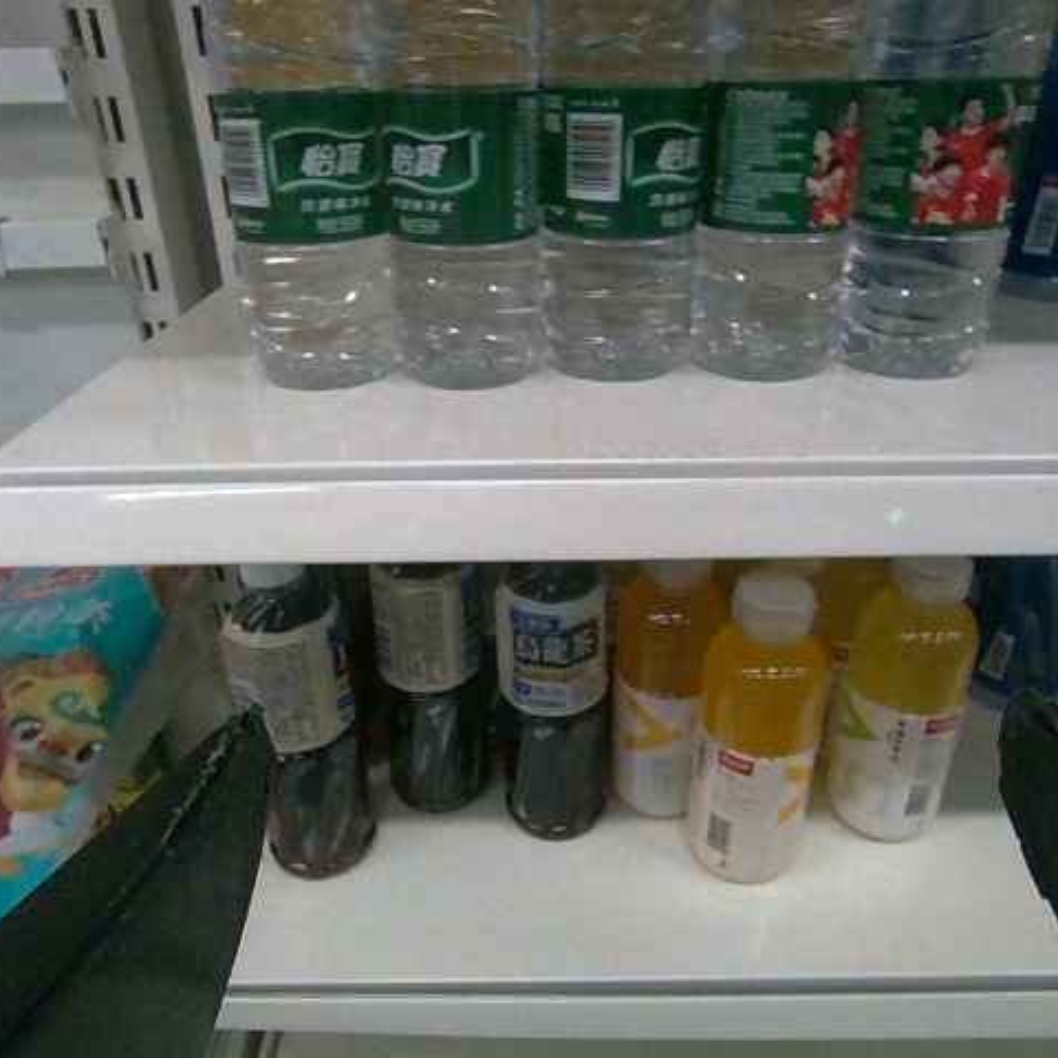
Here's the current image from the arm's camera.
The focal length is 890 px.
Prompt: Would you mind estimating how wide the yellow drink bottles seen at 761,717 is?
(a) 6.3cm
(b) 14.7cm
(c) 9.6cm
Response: a

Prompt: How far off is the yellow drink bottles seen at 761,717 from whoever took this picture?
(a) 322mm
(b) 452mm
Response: b

